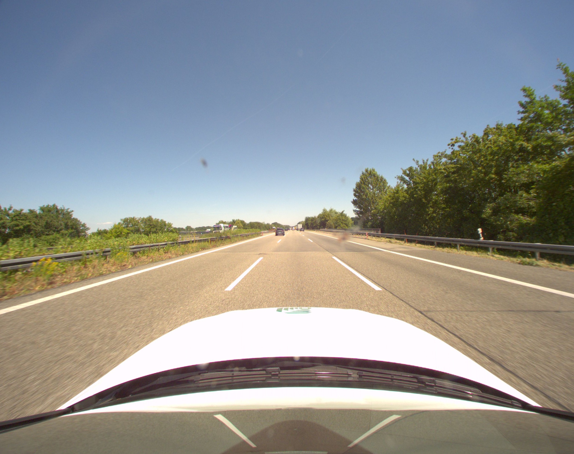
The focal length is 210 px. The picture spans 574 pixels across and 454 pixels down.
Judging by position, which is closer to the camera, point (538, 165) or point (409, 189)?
point (538, 165)

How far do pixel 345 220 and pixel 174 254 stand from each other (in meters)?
70.4

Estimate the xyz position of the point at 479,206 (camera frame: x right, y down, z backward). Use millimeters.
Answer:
(12935, -1323, -14738)

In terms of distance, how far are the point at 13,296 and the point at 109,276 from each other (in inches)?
81.4

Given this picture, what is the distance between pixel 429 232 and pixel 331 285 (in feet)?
60.8

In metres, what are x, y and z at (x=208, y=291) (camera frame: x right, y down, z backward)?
(-2.05, 1.60, -5.31)

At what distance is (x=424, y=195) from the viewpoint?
19.7m

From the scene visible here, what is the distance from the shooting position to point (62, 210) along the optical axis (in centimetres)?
3255

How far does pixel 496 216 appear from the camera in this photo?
12871 mm

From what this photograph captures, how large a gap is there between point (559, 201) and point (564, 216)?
706 millimetres

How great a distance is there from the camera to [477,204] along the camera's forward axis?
14.9 m

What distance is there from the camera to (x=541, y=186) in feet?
31.0

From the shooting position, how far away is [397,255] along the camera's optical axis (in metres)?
11.2

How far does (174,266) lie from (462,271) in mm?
10714

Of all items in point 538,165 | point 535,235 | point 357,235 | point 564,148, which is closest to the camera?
point 564,148

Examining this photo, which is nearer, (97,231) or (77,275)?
(77,275)

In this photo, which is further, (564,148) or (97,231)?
(97,231)

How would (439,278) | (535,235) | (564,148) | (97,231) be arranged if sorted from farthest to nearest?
(97,231)
(535,235)
(564,148)
(439,278)

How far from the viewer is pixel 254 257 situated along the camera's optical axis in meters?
11.6

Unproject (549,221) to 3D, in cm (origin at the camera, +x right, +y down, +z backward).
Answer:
(1184, -21, -985)

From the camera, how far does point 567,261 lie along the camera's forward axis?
905cm

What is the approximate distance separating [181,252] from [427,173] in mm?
21717

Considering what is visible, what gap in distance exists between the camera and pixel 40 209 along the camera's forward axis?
30336mm
